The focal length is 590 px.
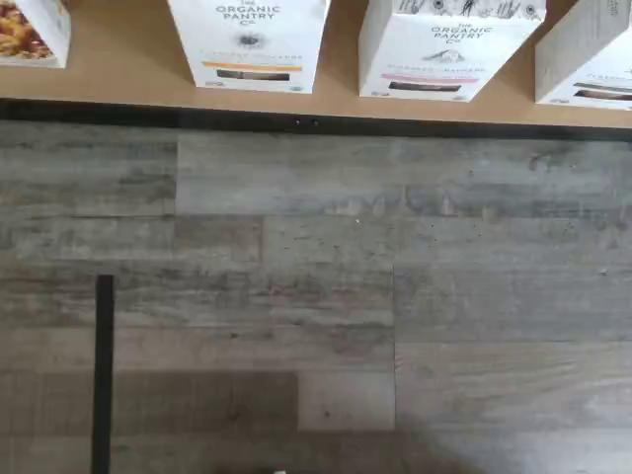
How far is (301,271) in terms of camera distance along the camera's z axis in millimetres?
670

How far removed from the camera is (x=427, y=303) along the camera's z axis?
0.68 m

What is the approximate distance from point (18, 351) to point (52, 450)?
0.11 m

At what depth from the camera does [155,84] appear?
2.005ft

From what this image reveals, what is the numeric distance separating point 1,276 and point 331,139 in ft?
1.28

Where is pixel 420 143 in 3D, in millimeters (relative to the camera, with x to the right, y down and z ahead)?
(113, -123, 702)

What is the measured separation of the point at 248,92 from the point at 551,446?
0.51m

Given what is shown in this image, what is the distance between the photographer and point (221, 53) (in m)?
0.54

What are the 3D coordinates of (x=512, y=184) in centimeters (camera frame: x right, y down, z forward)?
(22.1, -7.5, 70.3)

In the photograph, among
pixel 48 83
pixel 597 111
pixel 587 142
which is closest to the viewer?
pixel 48 83

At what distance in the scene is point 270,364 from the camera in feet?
2.14

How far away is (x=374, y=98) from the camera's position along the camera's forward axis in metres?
0.63

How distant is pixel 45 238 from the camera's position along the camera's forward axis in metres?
0.65

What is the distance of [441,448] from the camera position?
655 millimetres

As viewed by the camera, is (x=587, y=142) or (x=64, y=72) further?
(x=587, y=142)

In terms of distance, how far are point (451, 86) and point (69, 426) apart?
524 millimetres

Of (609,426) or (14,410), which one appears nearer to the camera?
(14,410)

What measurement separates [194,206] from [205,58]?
0.596ft

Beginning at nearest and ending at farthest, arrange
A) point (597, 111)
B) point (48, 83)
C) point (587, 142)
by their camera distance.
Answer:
point (48, 83) < point (597, 111) < point (587, 142)

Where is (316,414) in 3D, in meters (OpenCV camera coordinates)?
(-0.008, 0.181, 0.650)

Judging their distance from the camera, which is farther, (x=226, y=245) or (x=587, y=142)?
(x=587, y=142)

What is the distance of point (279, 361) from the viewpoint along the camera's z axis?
65.5 centimetres

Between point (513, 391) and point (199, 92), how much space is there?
0.47m
